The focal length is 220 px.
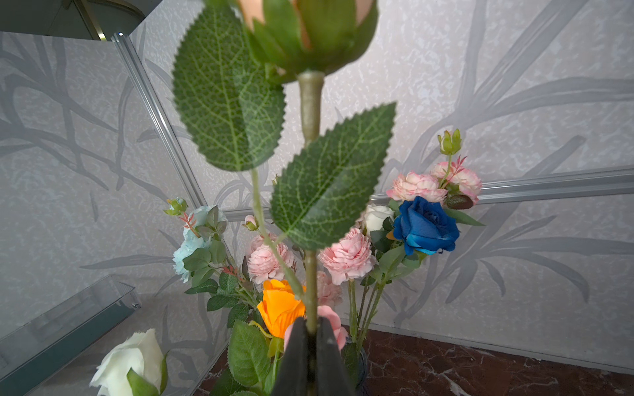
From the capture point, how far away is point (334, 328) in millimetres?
161

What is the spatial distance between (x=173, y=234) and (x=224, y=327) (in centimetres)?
39.8

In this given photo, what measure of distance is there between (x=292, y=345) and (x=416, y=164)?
468 mm

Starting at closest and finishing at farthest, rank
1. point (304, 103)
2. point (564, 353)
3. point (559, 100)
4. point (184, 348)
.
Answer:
point (304, 103)
point (559, 100)
point (564, 353)
point (184, 348)

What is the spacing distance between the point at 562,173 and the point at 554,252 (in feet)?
0.52

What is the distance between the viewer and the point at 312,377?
0.08 m

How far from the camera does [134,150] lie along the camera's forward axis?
0.66 meters

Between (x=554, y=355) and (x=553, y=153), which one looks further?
(x=554, y=355)

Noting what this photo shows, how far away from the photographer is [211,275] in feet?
1.26

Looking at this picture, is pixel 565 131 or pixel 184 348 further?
pixel 184 348

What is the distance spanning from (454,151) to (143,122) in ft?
2.68

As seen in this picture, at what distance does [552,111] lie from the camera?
0.35 meters

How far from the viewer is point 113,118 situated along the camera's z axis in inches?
24.45

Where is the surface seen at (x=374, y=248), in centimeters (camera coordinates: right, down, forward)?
(9.4, 6.5, 31.7)

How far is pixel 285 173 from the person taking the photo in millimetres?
72

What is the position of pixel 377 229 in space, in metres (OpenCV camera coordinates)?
(0.096, 0.040, 0.312)

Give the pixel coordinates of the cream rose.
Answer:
[308, 37]

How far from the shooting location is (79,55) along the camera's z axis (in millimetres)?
571
